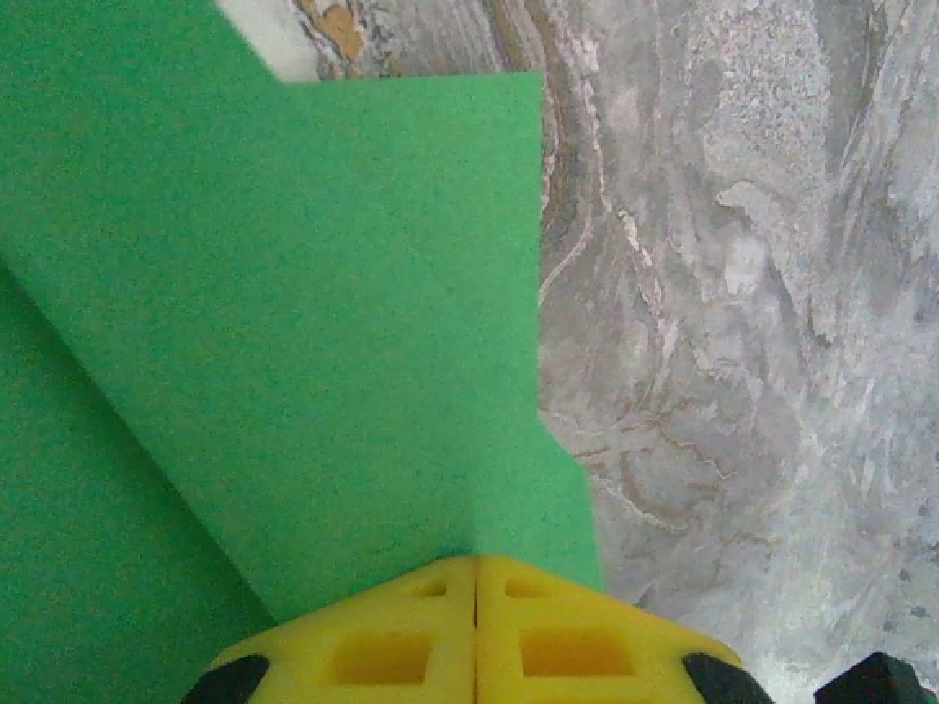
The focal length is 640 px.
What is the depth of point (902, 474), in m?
0.405
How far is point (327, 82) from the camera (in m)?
0.069
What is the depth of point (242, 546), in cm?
6.5
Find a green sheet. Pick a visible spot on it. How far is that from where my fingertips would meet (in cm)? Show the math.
Where the fingertips would meet: at (472, 593), depth ≈ 9.3 cm
Green sheet: at (286, 276), depth ≈ 6.1 cm
Forward = object depth − fingertip depth = 6.1 − 9.3 = -3.2 cm
Right of the fingertips ≈ -1.8 cm
Down from the fingertips ≈ -4.2 cm
Total distance = √(forward² + right² + down²) = √((-3.2)² + (-1.8)² + (-4.2)²) = 5.6 cm
